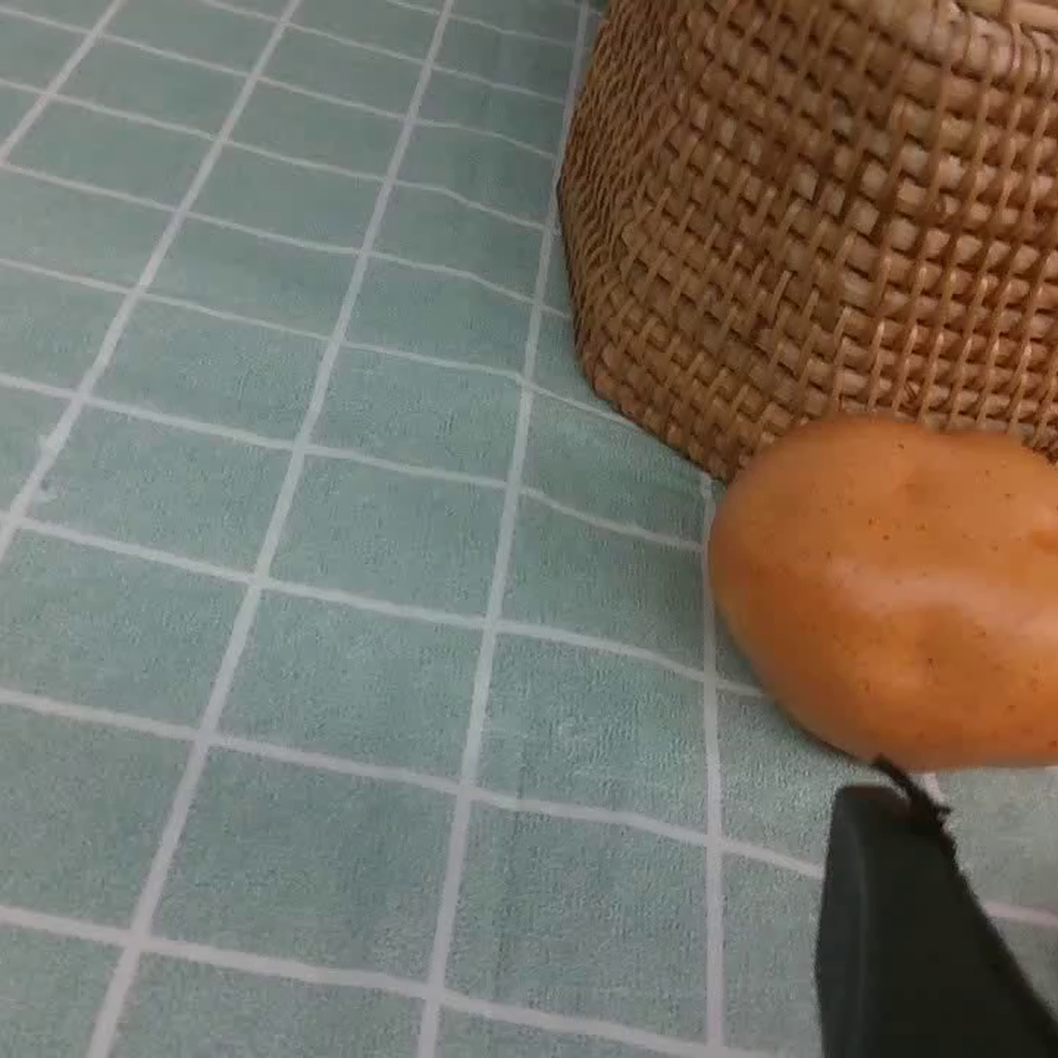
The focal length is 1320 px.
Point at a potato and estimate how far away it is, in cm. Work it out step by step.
Pixel: (935, 594)
Edges: (938, 431), (938, 770)
Apparent span = 770 - 431 = 339 px
Physical span ~ 6.3 cm
Depth = focal length * physical span / apparent span = 1320 * 6.3 / 339 = 24.5 cm
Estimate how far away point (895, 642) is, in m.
0.234
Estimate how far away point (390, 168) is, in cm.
38.1
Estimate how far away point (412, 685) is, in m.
0.255
